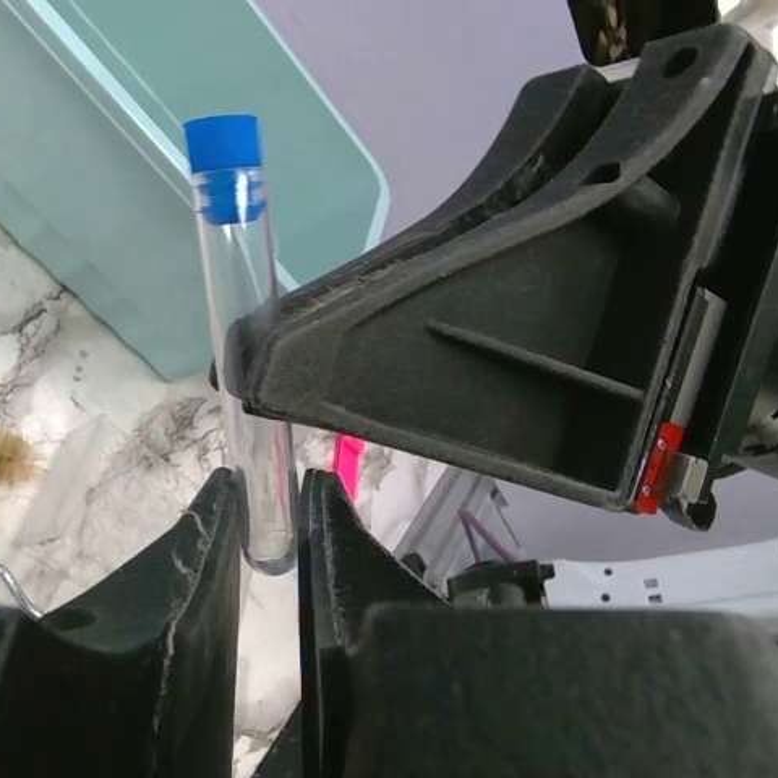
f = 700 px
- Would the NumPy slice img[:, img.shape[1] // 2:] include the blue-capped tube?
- no
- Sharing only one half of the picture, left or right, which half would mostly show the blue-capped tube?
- left
